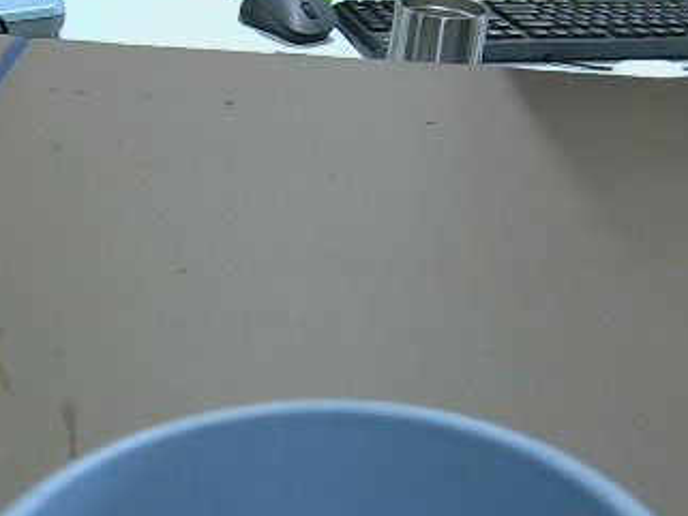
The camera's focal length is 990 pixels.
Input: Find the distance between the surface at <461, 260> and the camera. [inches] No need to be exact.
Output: 15 in
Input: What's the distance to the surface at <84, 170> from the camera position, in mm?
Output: 424 mm
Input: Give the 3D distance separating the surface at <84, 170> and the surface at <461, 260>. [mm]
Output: 166 mm
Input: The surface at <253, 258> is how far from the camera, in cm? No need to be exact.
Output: 38 cm
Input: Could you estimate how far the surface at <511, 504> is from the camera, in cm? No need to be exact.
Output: 16 cm
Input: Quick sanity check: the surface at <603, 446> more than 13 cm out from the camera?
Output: yes
